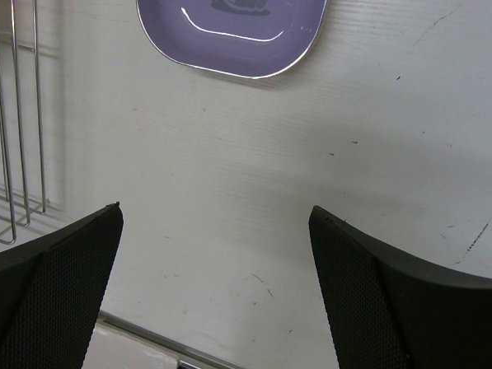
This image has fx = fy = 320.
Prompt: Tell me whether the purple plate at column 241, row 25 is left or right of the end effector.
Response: Right.

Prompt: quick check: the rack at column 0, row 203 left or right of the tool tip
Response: Left.

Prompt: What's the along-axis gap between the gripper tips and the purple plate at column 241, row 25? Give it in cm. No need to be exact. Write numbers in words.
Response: Nineteen centimetres.

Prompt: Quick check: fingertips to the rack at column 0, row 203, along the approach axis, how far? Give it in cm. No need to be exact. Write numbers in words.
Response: Seventeen centimetres.

